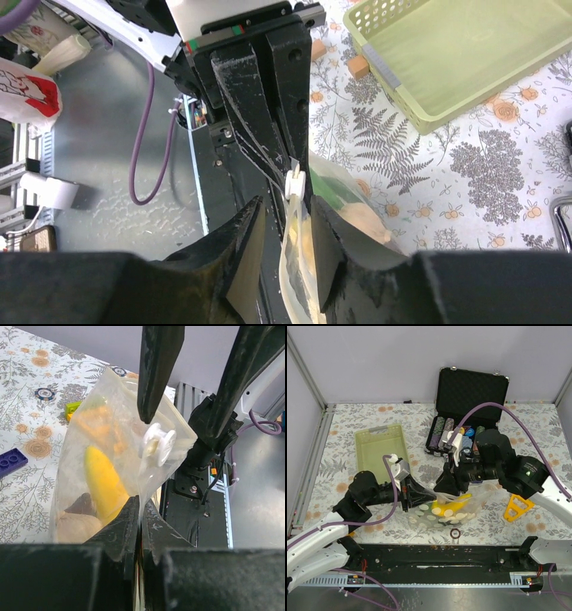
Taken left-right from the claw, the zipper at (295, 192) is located 0.005 m right.
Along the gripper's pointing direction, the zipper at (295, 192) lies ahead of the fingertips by 0.024 m.
